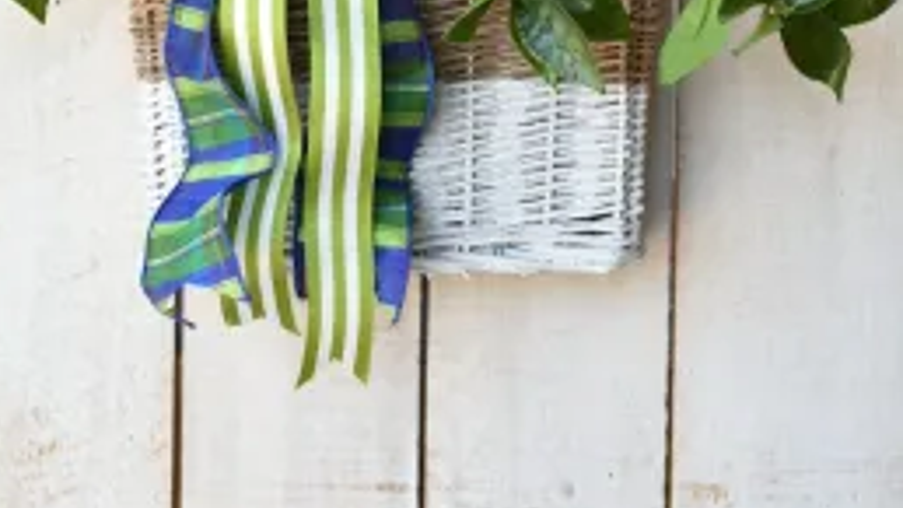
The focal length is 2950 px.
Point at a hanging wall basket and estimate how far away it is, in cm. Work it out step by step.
Location: (481, 131)
Opposite edges: (138, 61), (642, 166)
Apparent size = sqrt((642 - 138)**2 + (166 - 61)**2) = 515 px
Physical size ~ 29.4 cm
Distance = focal length * physical size / apparent size = 2950 * 29.4 / 515 = 168.4 cm
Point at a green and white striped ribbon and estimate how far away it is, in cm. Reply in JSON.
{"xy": [330, 26], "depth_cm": 163.5}
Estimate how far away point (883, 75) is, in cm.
179.3
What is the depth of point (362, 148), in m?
1.644
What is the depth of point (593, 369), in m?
1.790
